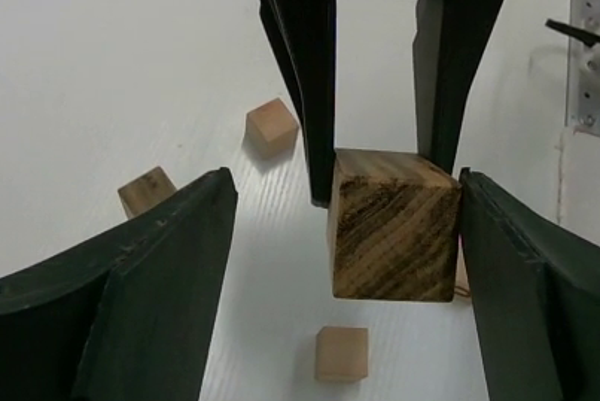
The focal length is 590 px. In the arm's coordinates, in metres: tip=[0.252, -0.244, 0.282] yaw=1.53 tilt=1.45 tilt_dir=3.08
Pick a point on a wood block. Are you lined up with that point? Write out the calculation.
Wood block: pixel (341, 360)
Where the gripper would land if it went straight down: (342, 186)
Gap right in the picture ≈ 0.033 m
Gap up in the picture ≈ 0.003 m
Picture right, in the arm's axes = (cos(yaw), sin(yaw)) = (cos(1.53), sin(1.53)) = (0.041, 0.999)
Picture up, in the arm's axes = (-sin(yaw), cos(yaw)) = (-0.999, 0.041)
Move = gap right * picture right + gap up * picture up = 0.033 * (0.041, 0.999) + 0.003 * (-0.999, 0.041) = (-0.002, 0.033) m
Goal = tip + move = (0.252, -0.244) + (-0.002, 0.033) = (0.250, -0.211) m
Length of the move = sqrt((-0.002)^2 + 0.033^2) = 0.033 m
Lined up (within 0.02 m)? 0.033 >= 0.02, so no
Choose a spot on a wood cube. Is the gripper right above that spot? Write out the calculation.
Wood cube: pixel (271, 127)
Where the gripper would land if it went straight down: (342, 186)
Gap right in the picture ≈ -0.023 m
Gap up in the picture ≈ 0.163 m
Picture right, in the arm's axes = (cos(yaw), sin(yaw)) = (cos(1.53), sin(1.53)) = (0.041, 0.999)
Picture up, in the arm's axes = (-sin(yaw), cos(yaw)) = (-0.999, 0.041)
Move = gap right * picture right + gap up * picture up = -0.023 * (0.041, 0.999) + 0.163 * (-0.999, 0.041) = (-0.164, -0.016) m
Goal = tip + move = (0.252, -0.244) + (-0.164, -0.016) = (0.088, -0.260) m
Length of the move = sqrt((-0.164)^2 + (-0.016)^2) = 0.165 m
Lined up (within 0.02 m)? 0.165 >= 0.02, so no
